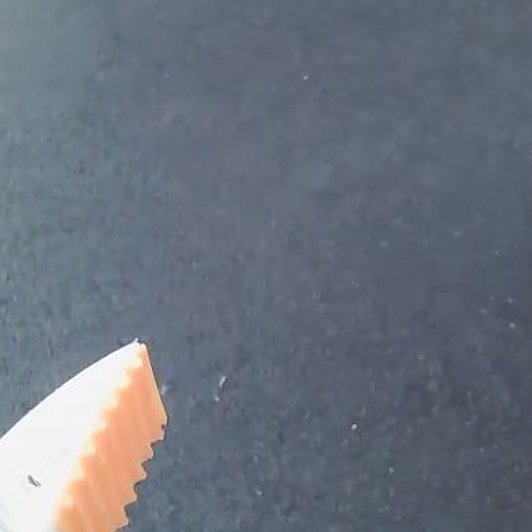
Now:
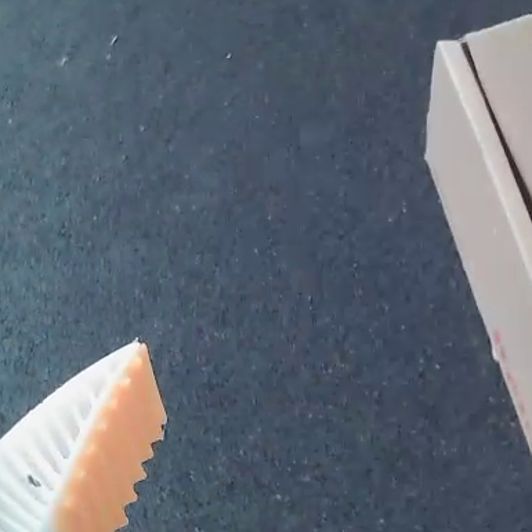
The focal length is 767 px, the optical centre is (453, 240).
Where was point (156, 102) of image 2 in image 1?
[272, 472]
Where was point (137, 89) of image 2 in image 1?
[250, 451]
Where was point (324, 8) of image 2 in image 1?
[454, 389]
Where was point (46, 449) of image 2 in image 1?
on the gripper
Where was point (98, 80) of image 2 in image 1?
[205, 430]
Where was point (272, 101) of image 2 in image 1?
[398, 491]
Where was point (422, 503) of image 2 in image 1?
out of view
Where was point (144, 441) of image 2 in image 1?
on the gripper
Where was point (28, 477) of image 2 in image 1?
on the gripper
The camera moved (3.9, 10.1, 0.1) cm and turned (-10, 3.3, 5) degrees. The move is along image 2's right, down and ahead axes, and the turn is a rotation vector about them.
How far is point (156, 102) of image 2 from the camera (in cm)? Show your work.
Same point in image 1: (272, 472)
Lens distortion: too large to triangulate
Depth by eye ~ 28.0 cm
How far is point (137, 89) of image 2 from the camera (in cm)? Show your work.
Same point in image 1: (250, 451)
Lens distortion: too large to triangulate
Depth by eye ~ 28.1 cm
